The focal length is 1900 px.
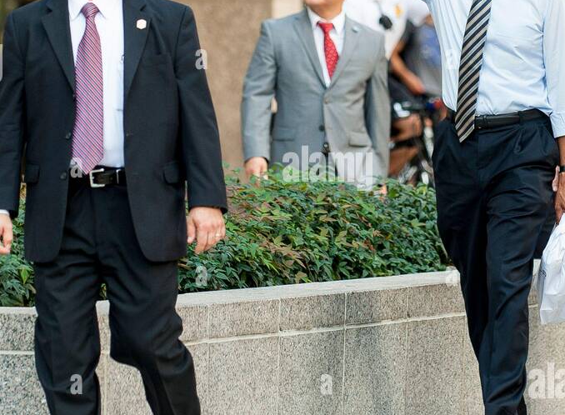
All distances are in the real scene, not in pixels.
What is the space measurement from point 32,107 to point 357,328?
6.50 feet

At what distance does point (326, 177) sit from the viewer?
9.26 m

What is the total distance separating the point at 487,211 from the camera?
24.6 ft

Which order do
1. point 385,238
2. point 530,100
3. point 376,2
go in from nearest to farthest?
point 530,100, point 385,238, point 376,2

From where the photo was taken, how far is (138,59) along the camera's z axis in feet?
20.7

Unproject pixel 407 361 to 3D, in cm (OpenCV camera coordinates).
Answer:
(53, 65, 803)

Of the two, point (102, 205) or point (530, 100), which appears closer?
point (102, 205)

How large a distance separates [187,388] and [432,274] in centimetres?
225

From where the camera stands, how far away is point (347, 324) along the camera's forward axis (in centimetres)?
769

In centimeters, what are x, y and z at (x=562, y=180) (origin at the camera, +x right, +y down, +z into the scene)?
(111, -11, 752)

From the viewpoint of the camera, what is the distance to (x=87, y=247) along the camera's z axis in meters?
6.26

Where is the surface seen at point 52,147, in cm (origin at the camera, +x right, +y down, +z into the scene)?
(-75, -20, 626)

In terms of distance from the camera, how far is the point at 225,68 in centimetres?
1442

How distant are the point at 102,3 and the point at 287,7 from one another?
26.7 feet

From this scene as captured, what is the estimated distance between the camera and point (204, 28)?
14518mm

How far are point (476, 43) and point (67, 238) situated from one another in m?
2.06

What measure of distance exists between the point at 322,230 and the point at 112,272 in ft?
7.46

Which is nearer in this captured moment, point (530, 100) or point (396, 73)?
point (530, 100)

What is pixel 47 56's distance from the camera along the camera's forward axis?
20.7ft

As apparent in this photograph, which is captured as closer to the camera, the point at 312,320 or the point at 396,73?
the point at 312,320

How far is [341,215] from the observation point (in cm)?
864

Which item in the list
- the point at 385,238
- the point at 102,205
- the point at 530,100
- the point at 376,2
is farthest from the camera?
the point at 376,2

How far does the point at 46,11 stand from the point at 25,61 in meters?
0.18
